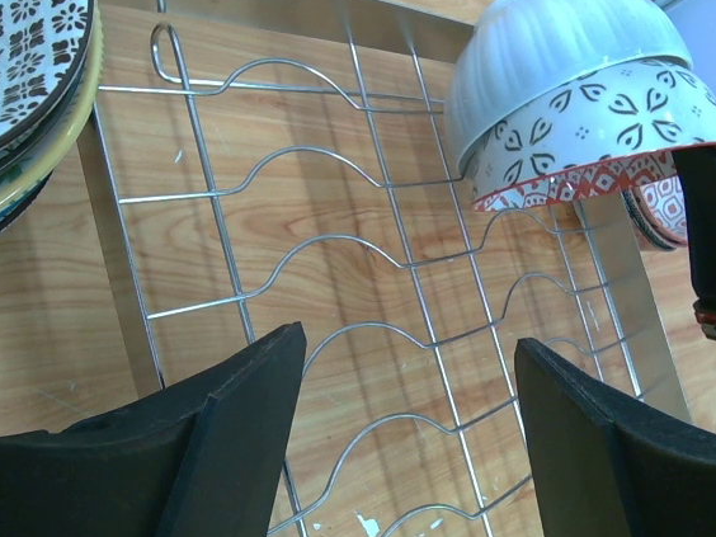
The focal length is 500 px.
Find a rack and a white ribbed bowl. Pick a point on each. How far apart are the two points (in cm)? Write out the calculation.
Rack: pixel (618, 343), depth ≈ 41.0 cm
White ribbed bowl: pixel (552, 29), depth ≈ 19.7 cm
Difference across the image ≈ 19.1 cm
Depth difference = 41.0 − 19.7 = 21.3 cm
Straight-line distance = √(difference across the image² + depth difference²) = √(19.1² + 21.3²) = 28.6 cm
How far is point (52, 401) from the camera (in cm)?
16.9
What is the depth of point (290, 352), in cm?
13.5
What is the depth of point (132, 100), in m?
0.210
